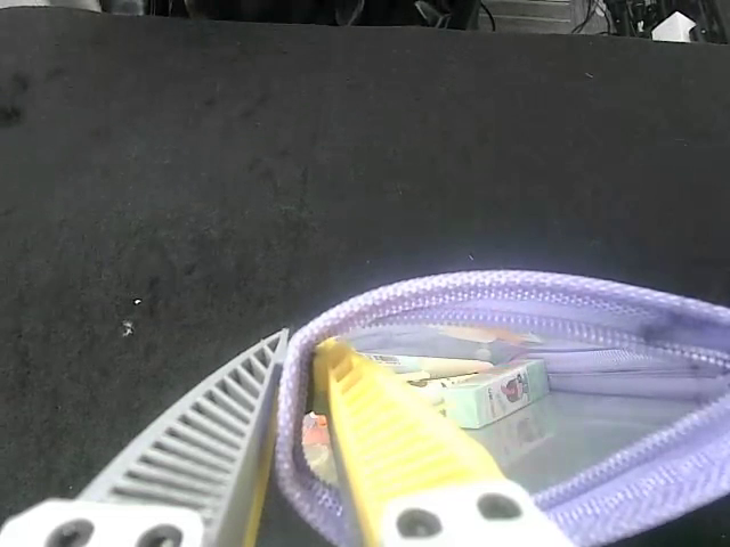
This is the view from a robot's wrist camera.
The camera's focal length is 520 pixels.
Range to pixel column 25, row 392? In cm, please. ~28.2 centimeters
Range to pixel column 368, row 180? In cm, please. ~31.7 centimeters
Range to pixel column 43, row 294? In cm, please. ~30.1 centimeters
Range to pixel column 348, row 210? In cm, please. ~31.1 centimeters
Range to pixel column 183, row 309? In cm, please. ~29.4 centimeters
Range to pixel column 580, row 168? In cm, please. ~31.2 centimeters
